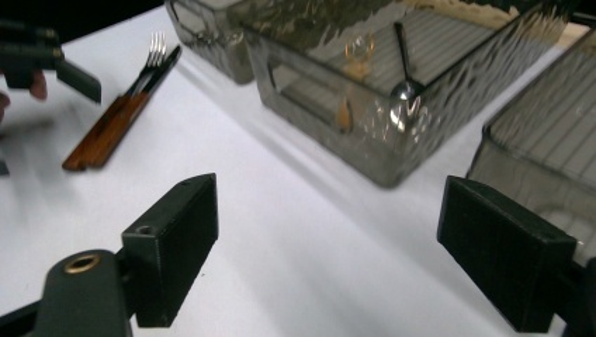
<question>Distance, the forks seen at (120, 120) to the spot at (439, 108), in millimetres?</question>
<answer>269</answer>
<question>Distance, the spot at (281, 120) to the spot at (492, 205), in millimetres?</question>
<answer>206</answer>
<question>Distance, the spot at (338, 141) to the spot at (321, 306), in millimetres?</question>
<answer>108</answer>
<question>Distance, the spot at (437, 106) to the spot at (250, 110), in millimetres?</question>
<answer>164</answer>
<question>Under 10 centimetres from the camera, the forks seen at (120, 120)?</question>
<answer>No</answer>
